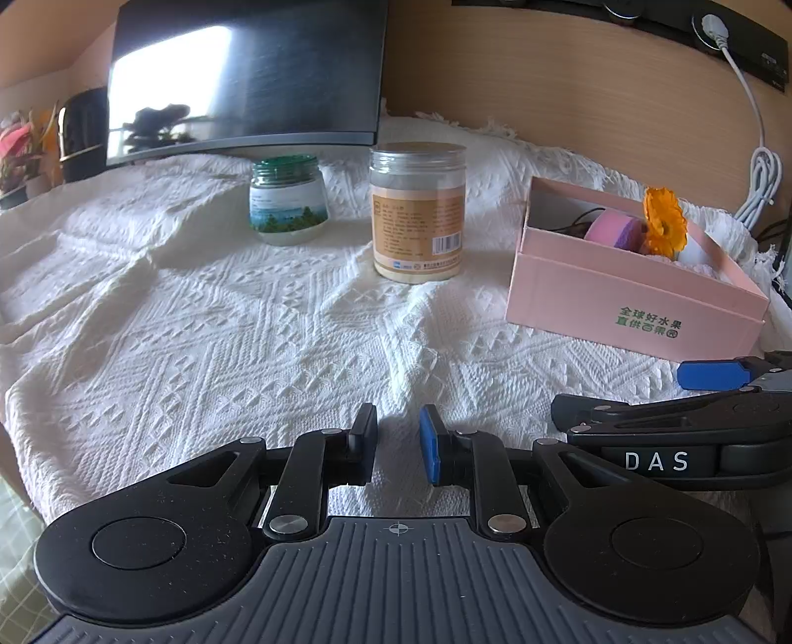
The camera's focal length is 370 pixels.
The tan label less wide than 6 inches?
Answer: Yep.
Estimate how far from the lens the white cloth is. Give it in inches. Round it. Just the number.
Answer: 9
checking depth order, the tan label or the small green-lidded jar nearer the camera?
Answer: tan label
what depth is the dark monitor at
Give it in inches. Round it. Just the number.
Answer: 16
